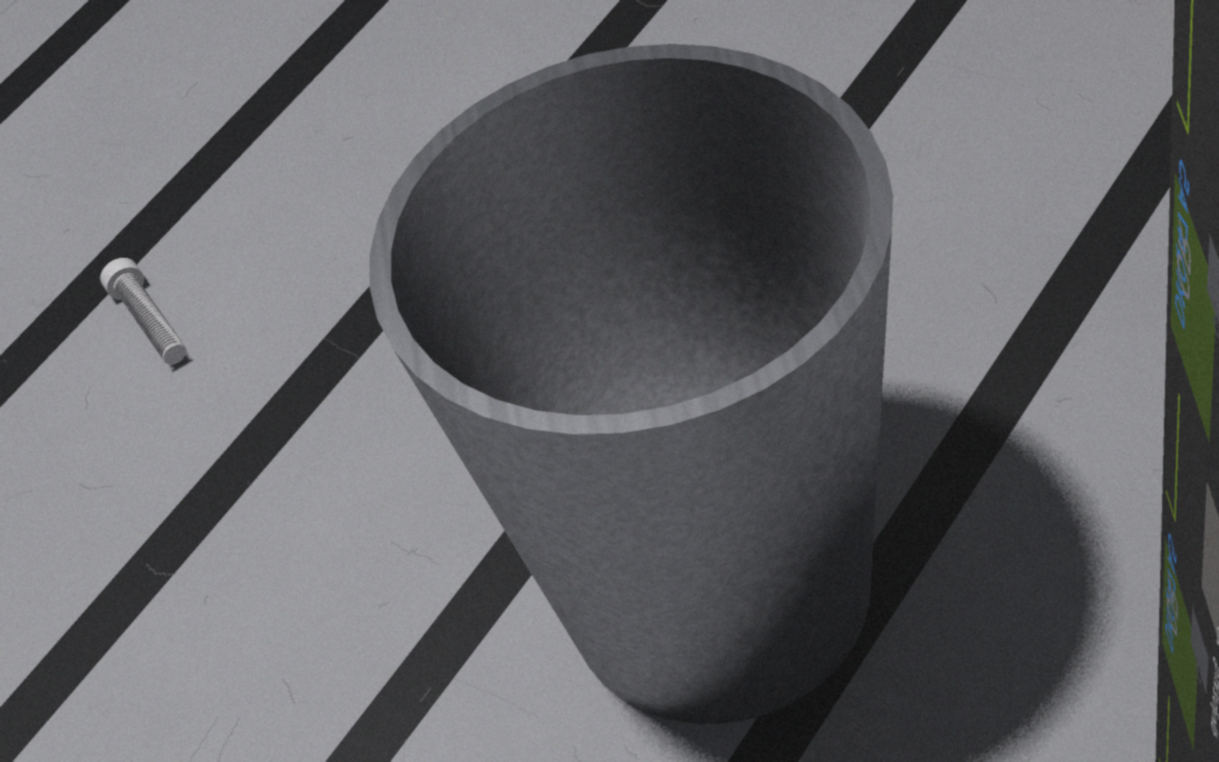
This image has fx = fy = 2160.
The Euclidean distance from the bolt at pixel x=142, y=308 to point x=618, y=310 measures 0.118 m.
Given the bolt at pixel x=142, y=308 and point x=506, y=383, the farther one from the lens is the bolt at pixel x=142, y=308.
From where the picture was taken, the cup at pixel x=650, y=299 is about 0.343 m away.
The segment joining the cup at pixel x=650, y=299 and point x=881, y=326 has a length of 0.060 m.
